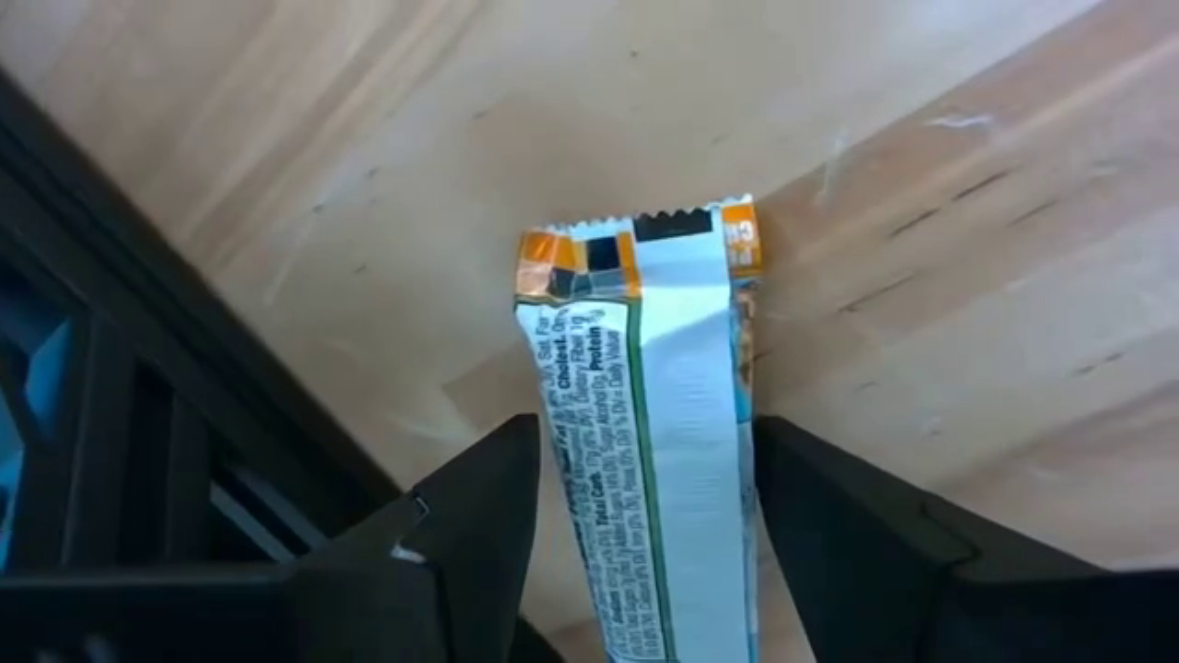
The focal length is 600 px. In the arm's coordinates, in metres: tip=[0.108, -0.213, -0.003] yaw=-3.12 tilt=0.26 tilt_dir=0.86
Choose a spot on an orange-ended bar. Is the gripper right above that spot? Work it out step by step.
Orange-ended bar: at (645, 442)
Going straight down, the gripper lands at: (649, 441)
Offset right in the image ≈ -0.001 m
Offset up in the image ≈ 0.009 m
Image right, in the arm's axes = (cos(yaw), sin(yaw)) = (cos(-3.12), sin(-3.12)) = (-1.000, -0.022)
Image up, in the arm's axes = (-sin(yaw), cos(yaw)) = (0.022, -1.000)
Move = offset right * image right + offset up * image up = -0.001 * (-1.000, -0.022) + 0.009 * (0.022, -1.000) = (0.001, -0.009) m
New position = tip + move = (0.108, -0.213) + (0.001, -0.009) = (0.109, -0.222) m
Distance to move = sqrt(0.001^2 + (-0.009)^2) = 0.009 m
Lined up (within 0.02 m)? 0.009 < 0.02, so yes
